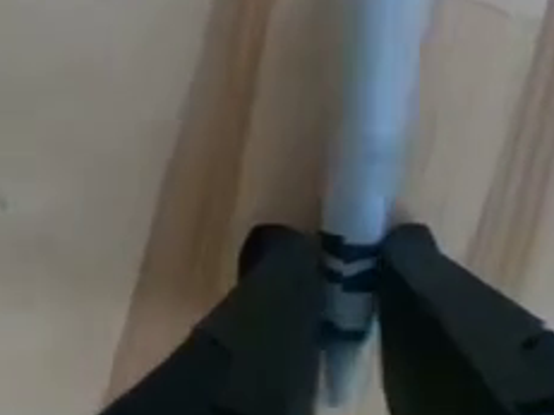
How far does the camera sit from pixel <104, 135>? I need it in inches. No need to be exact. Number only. 4
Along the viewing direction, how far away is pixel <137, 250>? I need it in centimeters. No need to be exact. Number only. 10
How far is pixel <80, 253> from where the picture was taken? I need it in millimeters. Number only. 104
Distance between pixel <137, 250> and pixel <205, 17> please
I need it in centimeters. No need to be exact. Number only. 3
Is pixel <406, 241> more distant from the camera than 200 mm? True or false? False
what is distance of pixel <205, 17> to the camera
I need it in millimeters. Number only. 96
